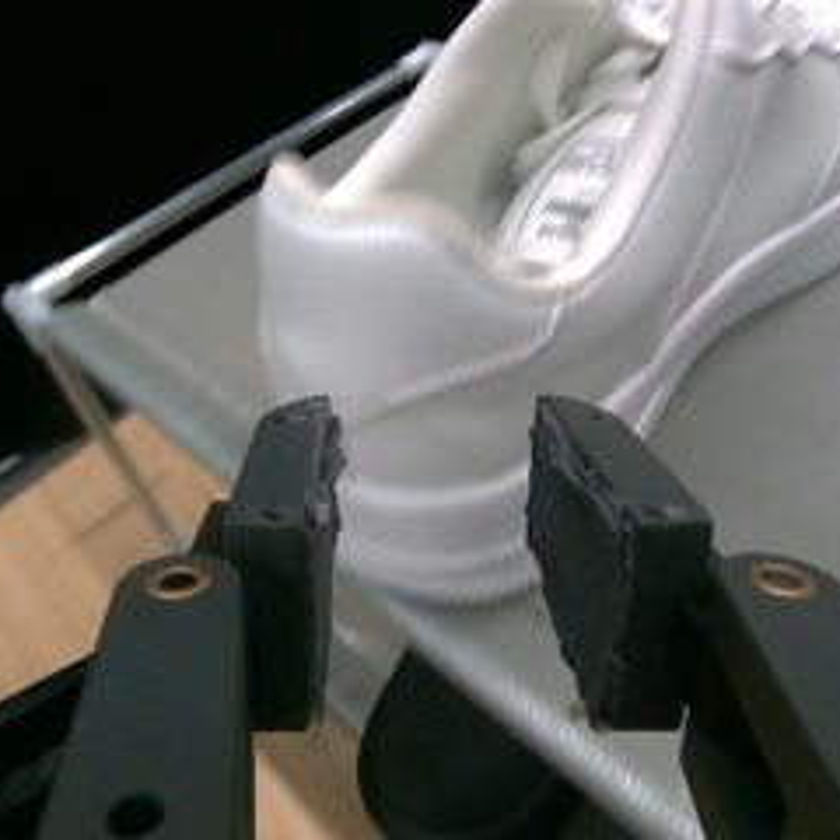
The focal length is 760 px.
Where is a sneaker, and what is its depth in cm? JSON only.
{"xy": [638, 162], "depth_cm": 15.1}
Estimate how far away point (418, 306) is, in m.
0.13
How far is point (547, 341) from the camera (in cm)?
14.3
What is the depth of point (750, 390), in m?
0.22
